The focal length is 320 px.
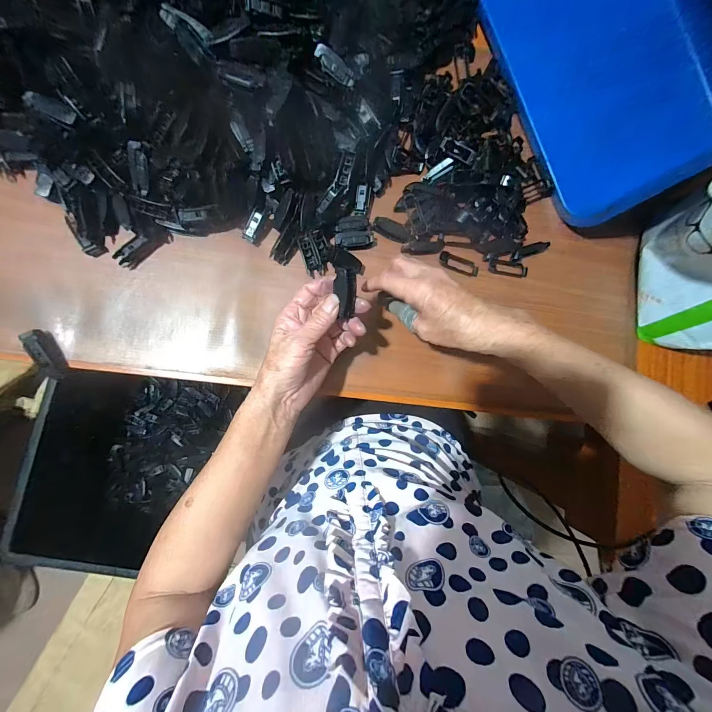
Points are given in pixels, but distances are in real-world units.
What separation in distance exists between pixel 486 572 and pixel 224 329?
0.360 metres

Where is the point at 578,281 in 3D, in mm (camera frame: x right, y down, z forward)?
(316, -107, 449)

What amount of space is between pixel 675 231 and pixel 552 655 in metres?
0.468

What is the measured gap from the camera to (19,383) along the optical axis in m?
0.787

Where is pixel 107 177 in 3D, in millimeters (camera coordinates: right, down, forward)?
(-263, -189, 334)

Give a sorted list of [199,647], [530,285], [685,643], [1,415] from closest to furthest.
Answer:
1. [685,643]
2. [199,647]
3. [530,285]
4. [1,415]

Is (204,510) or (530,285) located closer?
(204,510)

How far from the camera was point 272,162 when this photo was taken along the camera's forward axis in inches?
14.02

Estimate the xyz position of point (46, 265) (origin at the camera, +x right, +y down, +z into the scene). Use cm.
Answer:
(-35.0, -10.3, 35.8)

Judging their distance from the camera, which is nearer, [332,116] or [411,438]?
[332,116]

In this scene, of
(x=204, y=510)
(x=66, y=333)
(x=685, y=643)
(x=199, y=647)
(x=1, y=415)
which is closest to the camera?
(x=685, y=643)

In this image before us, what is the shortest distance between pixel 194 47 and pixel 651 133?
59.8 cm

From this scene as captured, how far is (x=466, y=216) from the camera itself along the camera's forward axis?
1.310 feet

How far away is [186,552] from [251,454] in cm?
10.3

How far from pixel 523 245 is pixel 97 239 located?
0.529 m

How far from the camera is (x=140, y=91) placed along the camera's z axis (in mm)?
327

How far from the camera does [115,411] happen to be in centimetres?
85.0

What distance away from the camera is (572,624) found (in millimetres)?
202

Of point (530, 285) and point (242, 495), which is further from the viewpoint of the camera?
point (530, 285)

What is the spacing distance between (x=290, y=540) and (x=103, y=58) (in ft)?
1.679

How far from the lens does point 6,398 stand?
76.3 cm

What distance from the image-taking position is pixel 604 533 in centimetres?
47.2

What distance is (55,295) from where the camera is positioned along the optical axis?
0.358 m
